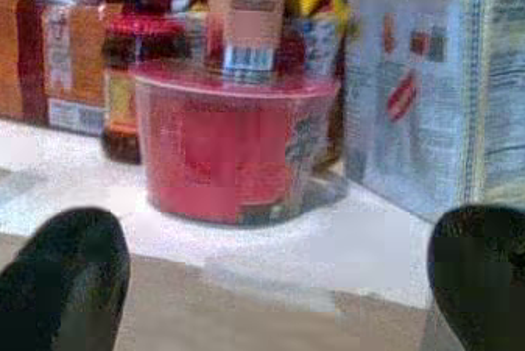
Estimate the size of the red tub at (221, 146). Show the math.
Real span ~ 10.9 cm
Edge pixels: (140, 141), (317, 154)
Span in pixels = sqrt((317 - 140)**2 + (154 - 141)**2) = 177 px
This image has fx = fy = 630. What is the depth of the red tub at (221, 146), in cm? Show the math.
Depth = focal length * real span / span in pixels = 630 * 10.9 / 177 = 38.8 cm
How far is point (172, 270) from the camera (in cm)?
31.5
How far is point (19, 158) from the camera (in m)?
0.48
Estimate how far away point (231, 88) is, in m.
0.35
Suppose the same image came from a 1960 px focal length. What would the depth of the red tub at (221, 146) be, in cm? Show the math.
Depth = focal length * real span / span in pixels = 1960 * 10.9 / 177 = 120.7 cm
